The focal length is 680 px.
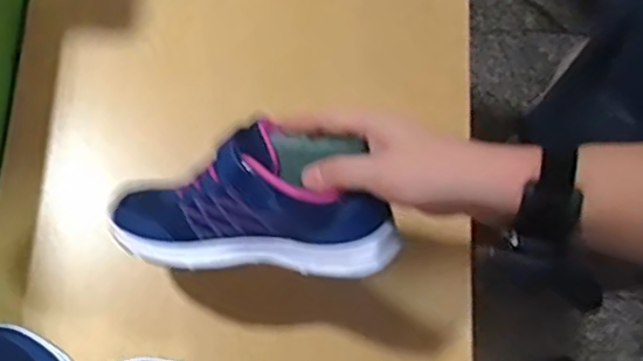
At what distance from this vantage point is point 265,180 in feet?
1.643

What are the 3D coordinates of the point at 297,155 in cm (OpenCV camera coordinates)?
(-1.8, -1.8, 50.1)

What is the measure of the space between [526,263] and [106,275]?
0.390m

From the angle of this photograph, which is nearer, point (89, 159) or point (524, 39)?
point (89, 159)

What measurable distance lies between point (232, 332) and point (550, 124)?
562 millimetres

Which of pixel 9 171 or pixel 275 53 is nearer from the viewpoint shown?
pixel 9 171

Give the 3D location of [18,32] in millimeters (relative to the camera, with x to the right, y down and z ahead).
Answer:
(-321, -157, 699)

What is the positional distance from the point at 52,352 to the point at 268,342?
20.0 centimetres

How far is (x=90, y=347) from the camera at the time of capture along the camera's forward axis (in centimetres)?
62.0

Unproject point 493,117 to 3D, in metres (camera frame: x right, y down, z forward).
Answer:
(0.394, -0.144, 1.597)

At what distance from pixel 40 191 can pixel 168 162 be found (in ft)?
0.431

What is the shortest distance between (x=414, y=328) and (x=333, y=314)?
0.251 ft

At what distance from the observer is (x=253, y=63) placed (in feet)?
2.399

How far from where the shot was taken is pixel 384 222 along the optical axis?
1.659 ft

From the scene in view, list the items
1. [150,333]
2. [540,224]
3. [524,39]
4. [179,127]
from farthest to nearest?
[524,39], [179,127], [150,333], [540,224]

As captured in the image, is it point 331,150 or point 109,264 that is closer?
point 331,150

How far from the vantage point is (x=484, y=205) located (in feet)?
1.528

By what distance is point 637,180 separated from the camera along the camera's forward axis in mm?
444

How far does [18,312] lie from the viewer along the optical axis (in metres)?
0.617

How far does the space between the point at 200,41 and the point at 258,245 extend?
302 millimetres

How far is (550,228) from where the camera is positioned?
1.510 feet

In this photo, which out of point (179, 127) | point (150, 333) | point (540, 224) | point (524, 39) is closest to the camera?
point (540, 224)

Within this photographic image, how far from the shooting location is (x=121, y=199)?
56.1 cm
